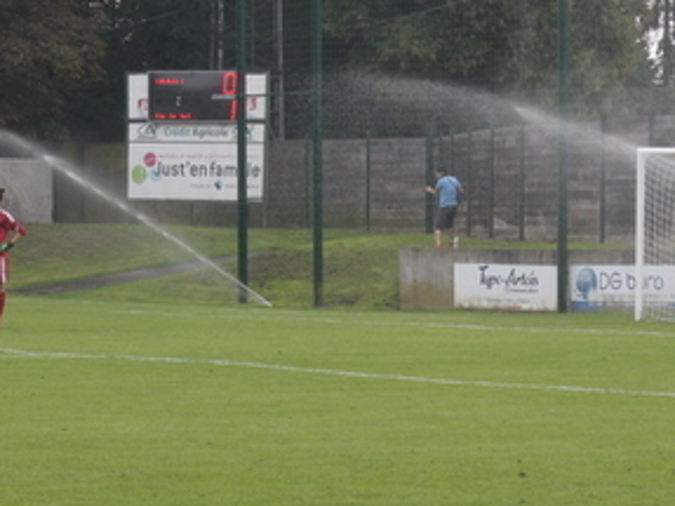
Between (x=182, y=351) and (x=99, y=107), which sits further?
(x=99, y=107)

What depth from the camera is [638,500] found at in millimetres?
8178

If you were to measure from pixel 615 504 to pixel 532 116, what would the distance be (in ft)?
87.9

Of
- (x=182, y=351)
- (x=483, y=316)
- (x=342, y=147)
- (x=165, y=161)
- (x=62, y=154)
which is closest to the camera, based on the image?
(x=182, y=351)

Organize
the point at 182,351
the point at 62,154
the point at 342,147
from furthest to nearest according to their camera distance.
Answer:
the point at 62,154, the point at 342,147, the point at 182,351

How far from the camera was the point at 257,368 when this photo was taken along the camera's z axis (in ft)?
52.1

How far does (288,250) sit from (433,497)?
25.6 metres

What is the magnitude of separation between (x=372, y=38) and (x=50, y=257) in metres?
12.4

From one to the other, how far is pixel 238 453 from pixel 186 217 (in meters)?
39.6

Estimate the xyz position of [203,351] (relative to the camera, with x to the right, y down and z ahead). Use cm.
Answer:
(-153, 113, 1812)

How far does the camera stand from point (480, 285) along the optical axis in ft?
89.2

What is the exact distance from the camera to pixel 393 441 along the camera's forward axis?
411 inches

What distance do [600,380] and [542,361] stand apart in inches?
79.4

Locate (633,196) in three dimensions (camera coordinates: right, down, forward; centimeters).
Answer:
(602, -115, 3174)

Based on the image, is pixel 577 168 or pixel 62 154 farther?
pixel 62 154

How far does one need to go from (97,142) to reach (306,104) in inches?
1108

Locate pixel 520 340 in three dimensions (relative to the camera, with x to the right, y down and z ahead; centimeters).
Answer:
(230, 109, 1968)

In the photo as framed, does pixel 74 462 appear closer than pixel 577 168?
Yes

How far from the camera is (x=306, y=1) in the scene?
2986 centimetres

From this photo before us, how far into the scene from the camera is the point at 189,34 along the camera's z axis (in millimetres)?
55485

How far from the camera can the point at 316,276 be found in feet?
95.2

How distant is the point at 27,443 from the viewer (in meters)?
10.5

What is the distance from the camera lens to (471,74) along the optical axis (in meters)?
37.9
